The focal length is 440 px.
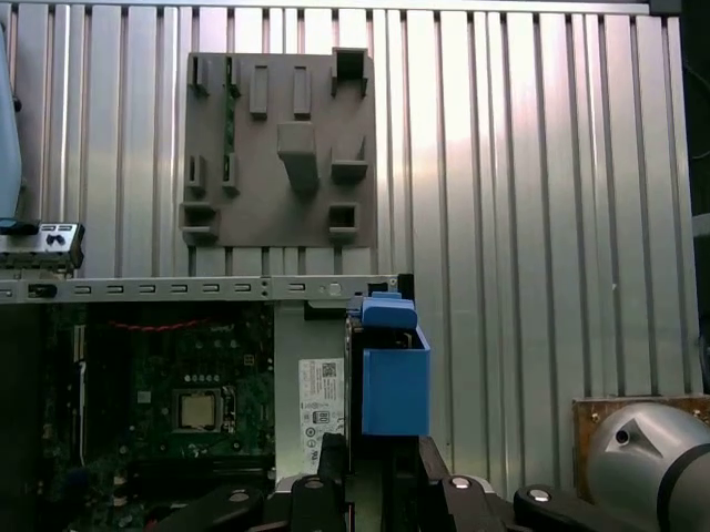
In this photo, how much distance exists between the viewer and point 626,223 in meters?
0.503

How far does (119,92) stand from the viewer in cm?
48.2

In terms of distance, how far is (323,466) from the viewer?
13.0cm

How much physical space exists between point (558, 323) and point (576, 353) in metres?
0.039

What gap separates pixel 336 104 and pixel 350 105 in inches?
0.58

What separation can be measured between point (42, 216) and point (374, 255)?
1.185 feet

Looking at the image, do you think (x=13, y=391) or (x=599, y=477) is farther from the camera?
(x=599, y=477)

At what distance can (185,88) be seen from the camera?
1.591 ft

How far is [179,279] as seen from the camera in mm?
303

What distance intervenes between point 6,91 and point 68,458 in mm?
374

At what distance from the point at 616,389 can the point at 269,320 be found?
0.395m

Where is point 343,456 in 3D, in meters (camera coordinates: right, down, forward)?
(-0.004, 0.060, 0.141)

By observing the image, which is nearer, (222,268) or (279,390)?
(279,390)

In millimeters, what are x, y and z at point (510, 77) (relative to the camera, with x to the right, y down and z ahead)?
(181, -227, 509)

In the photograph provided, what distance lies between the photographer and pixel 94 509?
43.1 cm

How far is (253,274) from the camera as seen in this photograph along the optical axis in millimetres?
476

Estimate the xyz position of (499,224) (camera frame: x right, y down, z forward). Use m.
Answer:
(0.163, -0.053, 0.496)

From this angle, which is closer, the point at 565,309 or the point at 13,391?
the point at 13,391

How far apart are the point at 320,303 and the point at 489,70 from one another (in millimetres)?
372

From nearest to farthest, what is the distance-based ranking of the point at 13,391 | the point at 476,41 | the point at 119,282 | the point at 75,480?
the point at 119,282, the point at 13,391, the point at 75,480, the point at 476,41

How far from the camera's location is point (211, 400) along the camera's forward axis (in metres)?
0.445

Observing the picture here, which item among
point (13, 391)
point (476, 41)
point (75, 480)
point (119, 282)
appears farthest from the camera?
point (476, 41)

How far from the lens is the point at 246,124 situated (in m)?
0.481
